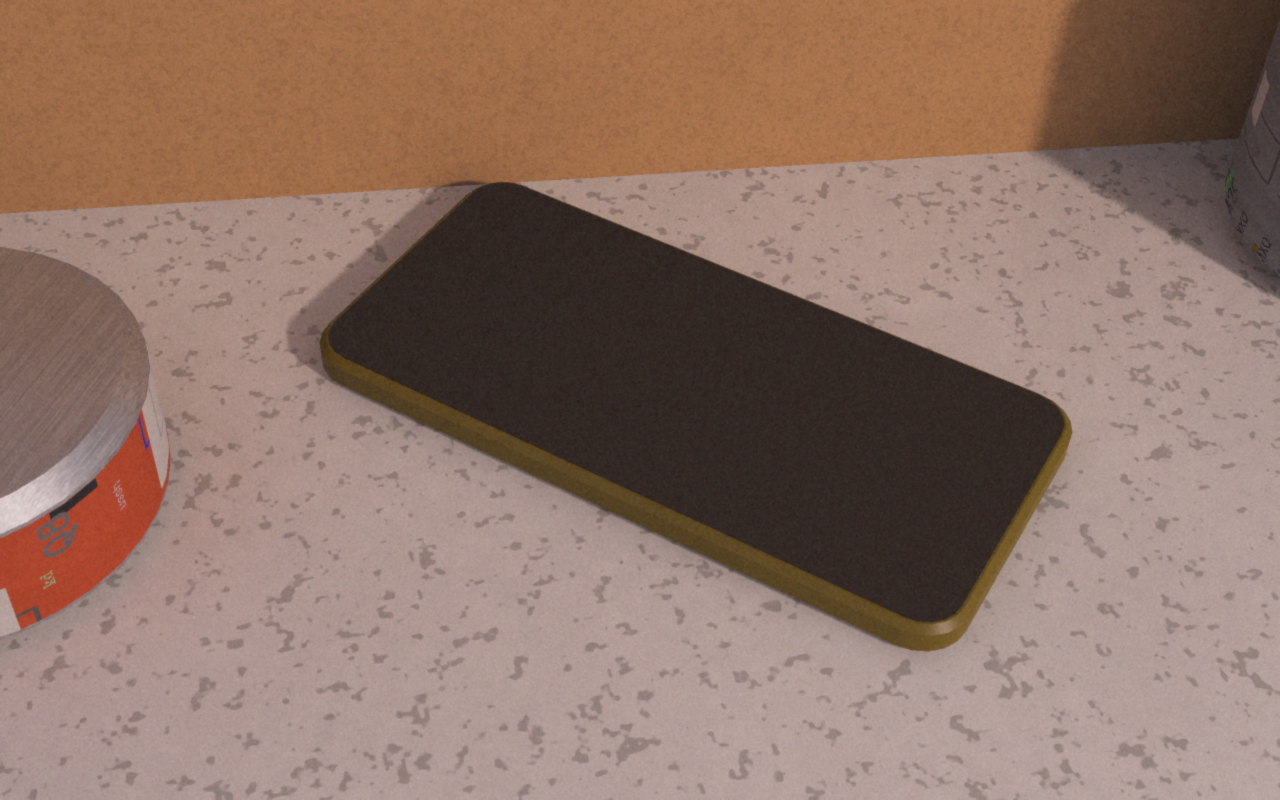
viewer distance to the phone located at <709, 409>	14.4 in.
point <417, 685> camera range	12.7 in.
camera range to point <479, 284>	15.4 in.
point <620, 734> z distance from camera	12.5 in.
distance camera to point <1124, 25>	16.6 in.
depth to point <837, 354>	14.9 in.
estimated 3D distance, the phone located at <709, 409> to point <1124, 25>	5.9 in.
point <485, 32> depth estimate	15.6 in.
